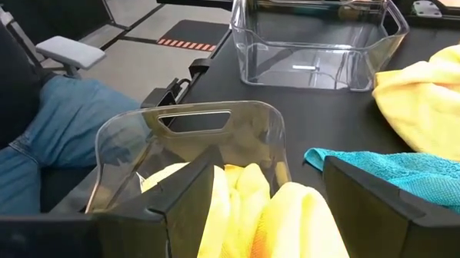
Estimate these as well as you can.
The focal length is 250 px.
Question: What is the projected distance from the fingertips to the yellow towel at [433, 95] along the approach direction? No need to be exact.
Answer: It's 20 cm.

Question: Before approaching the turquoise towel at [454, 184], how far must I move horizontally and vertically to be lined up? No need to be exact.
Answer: Needs 14 cm right and 5 cm down to point at the turquoise towel at [454, 184].

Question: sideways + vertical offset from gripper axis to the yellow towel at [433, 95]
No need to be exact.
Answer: To line the gripper up with the yellow towel at [433, 95] in its own frame, it should move 22 cm right and 2 cm down.

